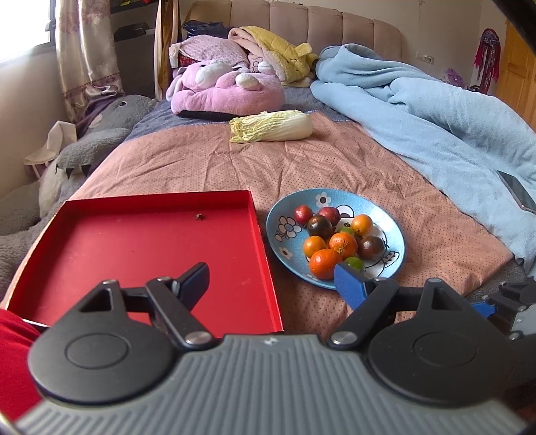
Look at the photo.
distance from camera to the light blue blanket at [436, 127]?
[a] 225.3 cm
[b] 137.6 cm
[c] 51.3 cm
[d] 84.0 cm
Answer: c
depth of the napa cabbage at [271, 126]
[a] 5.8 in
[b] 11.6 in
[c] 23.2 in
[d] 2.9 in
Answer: c
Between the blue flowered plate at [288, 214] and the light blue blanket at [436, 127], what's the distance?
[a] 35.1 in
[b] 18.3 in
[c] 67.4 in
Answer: b
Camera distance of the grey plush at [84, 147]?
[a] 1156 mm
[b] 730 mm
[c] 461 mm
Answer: b
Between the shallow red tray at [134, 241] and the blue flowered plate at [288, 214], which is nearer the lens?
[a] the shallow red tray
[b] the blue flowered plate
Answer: a
